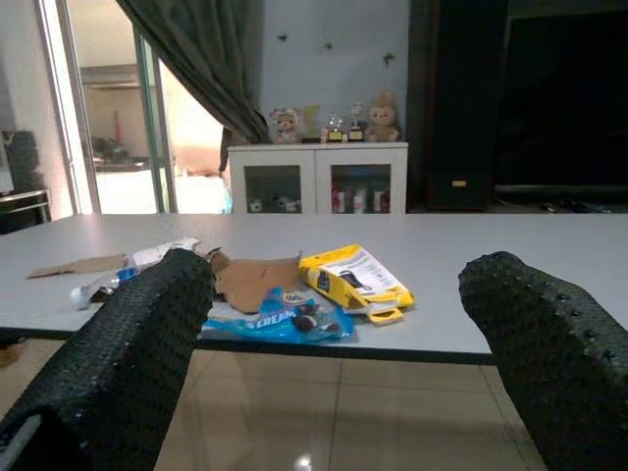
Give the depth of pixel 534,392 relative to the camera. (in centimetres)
7.5 cm
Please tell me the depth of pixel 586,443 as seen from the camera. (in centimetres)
6.3 cm
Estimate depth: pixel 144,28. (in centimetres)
165.6 cm
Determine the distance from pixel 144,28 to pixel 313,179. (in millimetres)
983 mm
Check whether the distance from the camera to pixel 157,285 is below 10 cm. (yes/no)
Yes
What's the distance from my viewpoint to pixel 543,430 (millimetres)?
72 mm
